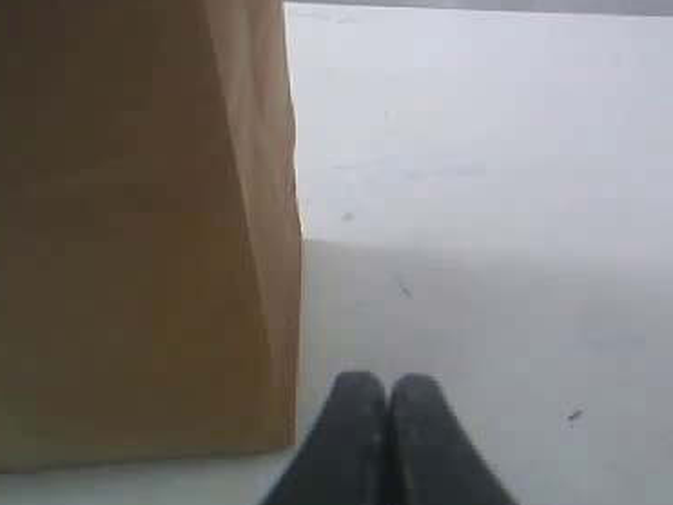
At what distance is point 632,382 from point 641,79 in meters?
0.301

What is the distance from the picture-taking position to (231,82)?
253mm

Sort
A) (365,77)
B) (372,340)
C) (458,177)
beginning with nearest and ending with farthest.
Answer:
(372,340) < (458,177) < (365,77)

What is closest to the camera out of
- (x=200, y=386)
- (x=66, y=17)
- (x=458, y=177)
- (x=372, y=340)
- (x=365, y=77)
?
(x=66, y=17)

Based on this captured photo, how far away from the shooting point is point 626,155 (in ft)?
1.704

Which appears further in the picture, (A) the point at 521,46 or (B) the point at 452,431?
(A) the point at 521,46

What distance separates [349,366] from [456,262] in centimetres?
8.9

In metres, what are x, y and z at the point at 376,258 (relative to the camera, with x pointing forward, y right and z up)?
(0.452, 0.020, -0.003)

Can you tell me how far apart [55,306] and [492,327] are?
201mm

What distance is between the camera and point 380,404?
4.25 inches

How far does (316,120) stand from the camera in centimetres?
57.7

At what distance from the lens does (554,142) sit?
1.759ft

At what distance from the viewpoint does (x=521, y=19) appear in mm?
704

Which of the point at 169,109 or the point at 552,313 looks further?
the point at 552,313

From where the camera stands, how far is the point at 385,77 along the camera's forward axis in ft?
2.055

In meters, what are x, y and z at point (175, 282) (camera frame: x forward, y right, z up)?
(0.282, -0.050, -0.009)

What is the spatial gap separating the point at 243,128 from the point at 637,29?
49.7 centimetres

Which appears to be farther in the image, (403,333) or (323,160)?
(323,160)

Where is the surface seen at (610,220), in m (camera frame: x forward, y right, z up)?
(0.468, 0.145, 0.017)

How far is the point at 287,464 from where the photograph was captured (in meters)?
0.349

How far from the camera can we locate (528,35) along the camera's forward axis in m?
0.675

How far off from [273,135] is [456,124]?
246 mm

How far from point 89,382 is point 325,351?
12.1 cm
